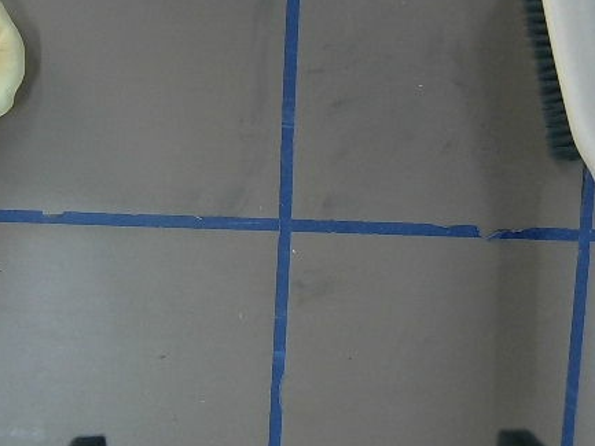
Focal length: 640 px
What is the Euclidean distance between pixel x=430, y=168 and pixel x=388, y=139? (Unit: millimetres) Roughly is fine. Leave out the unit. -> 40
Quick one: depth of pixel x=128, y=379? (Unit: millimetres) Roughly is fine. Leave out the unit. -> 503
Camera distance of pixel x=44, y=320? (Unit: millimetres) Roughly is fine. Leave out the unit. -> 492
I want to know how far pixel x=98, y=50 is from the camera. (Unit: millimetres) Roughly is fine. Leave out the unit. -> 476
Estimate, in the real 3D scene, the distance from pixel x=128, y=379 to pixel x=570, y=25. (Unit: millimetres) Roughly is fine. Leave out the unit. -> 418
